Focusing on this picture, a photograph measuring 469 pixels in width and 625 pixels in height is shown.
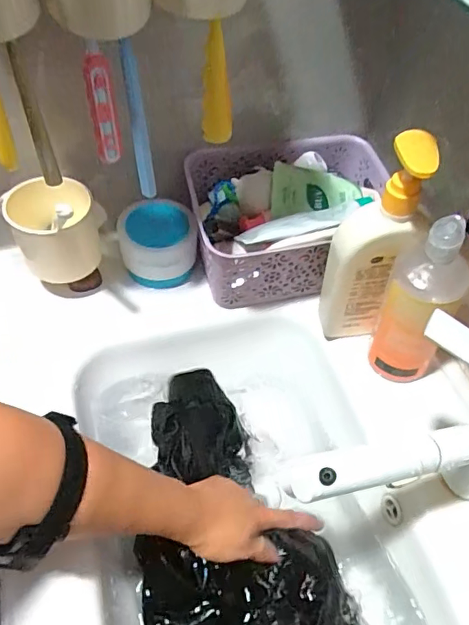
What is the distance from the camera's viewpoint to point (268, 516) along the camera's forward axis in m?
0.474

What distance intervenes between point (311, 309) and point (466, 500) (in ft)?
0.883

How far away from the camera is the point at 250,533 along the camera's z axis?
1.477 ft

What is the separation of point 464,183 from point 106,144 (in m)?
0.382

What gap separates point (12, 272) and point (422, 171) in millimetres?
492

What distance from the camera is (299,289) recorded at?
59.7cm

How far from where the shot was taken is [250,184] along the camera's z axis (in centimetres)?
59.3

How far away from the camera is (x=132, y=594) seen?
43.2 cm

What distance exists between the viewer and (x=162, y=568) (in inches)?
17.77

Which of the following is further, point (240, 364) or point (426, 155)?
point (240, 364)

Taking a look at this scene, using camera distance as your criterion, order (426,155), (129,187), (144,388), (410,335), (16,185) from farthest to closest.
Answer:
1. (129,187)
2. (144,388)
3. (16,185)
4. (410,335)
5. (426,155)

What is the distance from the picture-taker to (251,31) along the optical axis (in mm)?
643

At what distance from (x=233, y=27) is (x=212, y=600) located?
63.8 centimetres

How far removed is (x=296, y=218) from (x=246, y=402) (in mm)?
240

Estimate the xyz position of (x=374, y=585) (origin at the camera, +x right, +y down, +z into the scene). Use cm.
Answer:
(14.3, 28.0, 48.6)

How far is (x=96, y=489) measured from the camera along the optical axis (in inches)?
13.57

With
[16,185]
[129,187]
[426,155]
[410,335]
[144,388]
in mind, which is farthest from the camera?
[129,187]

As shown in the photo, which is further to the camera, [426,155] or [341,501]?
[341,501]

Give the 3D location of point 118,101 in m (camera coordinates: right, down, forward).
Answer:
(-0.085, -0.153, 0.387)

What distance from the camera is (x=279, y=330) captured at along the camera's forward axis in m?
0.613

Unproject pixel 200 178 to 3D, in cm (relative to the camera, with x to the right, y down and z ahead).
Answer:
(-4.0, -15.7, 61.2)

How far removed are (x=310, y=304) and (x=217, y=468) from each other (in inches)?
8.89
